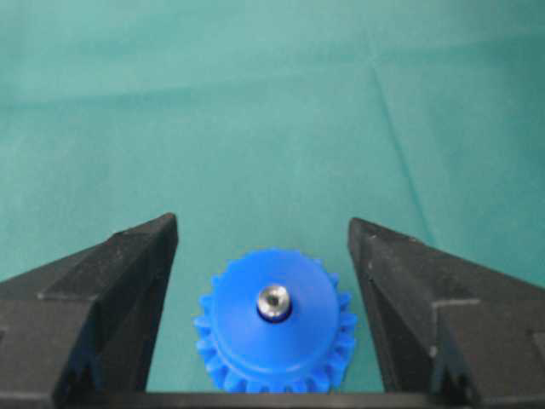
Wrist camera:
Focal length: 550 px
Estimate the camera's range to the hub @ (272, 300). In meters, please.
0.202 meters.
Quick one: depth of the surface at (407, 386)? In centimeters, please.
12.1 centimeters.
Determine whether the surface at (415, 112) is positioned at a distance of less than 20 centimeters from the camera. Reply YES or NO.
NO.
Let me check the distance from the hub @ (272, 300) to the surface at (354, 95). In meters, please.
0.156 meters.
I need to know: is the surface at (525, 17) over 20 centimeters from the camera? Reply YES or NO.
YES.
